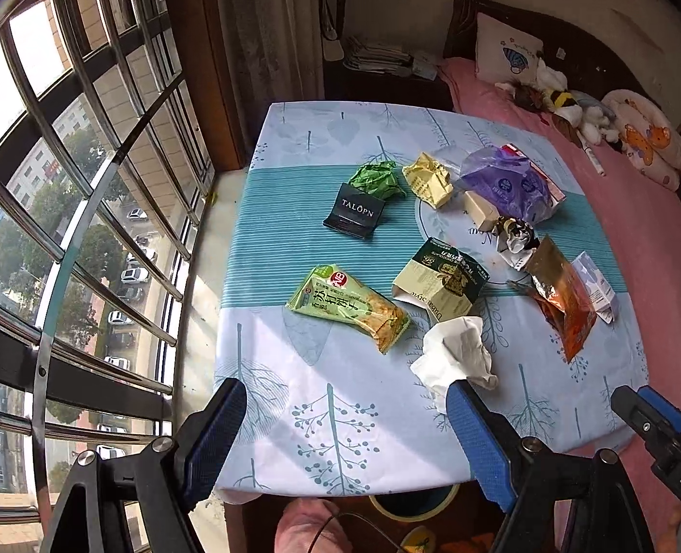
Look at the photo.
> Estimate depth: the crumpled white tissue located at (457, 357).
about 25.0 centimeters
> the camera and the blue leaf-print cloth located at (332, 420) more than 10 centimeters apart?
yes
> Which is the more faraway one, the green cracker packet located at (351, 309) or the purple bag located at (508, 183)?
the purple bag
